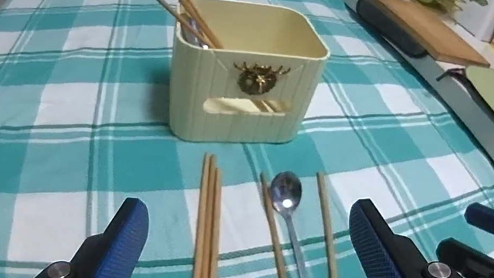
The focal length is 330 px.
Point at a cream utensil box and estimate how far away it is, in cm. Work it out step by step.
Pixel: (250, 90)
Opposite edges: (171, 66), (318, 81)
Span in the image = sqrt((318 - 171)^2 + (81 - 66)^2) = 148 px
Real span: about 15.4 cm
Distance = focal length * real span / span in the image = 330 * 15.4 / 148 = 34.3 cm
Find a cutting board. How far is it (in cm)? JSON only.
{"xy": [419, 20], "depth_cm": 69.5}
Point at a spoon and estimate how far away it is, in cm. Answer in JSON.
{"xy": [286, 189], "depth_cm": 32.6}
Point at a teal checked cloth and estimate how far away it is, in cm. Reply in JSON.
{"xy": [49, 126], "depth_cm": 33.9}
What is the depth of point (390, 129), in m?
0.47
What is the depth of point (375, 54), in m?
0.67
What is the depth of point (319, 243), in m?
0.30
